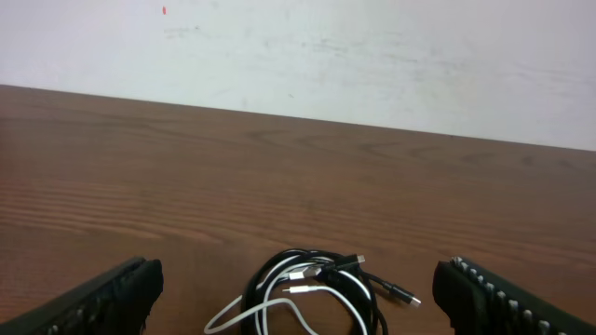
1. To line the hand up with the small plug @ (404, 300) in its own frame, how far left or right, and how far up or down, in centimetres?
Right by 9.6 cm, down by 15.5 cm
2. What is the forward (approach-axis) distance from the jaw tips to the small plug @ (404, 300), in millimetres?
121 mm
